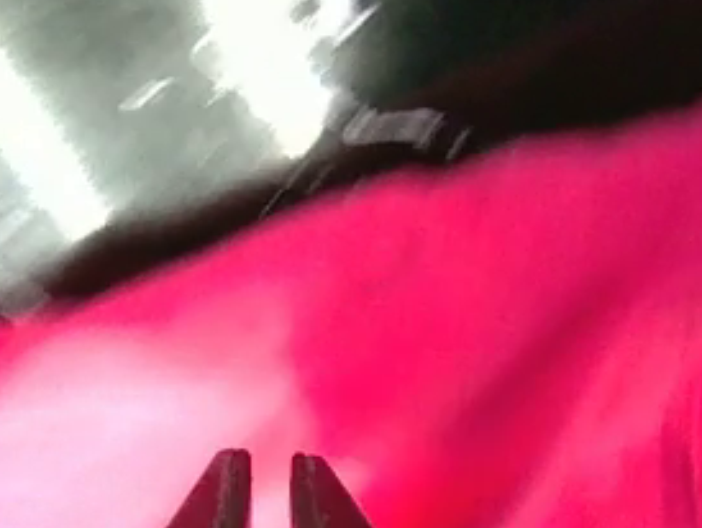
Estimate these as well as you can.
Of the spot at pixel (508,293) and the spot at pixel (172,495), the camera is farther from the spot at pixel (172,495).
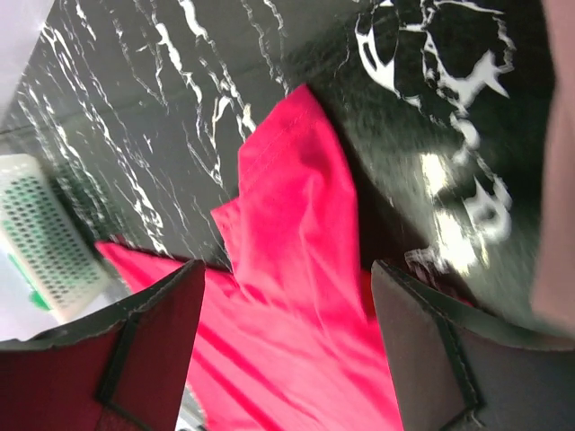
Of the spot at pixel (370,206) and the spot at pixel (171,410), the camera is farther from the spot at pixel (370,206).
